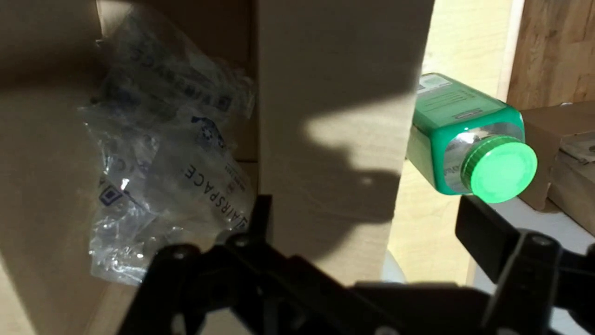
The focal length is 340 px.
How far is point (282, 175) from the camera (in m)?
0.21
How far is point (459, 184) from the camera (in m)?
0.31
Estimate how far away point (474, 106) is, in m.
0.32
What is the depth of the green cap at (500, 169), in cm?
29.4
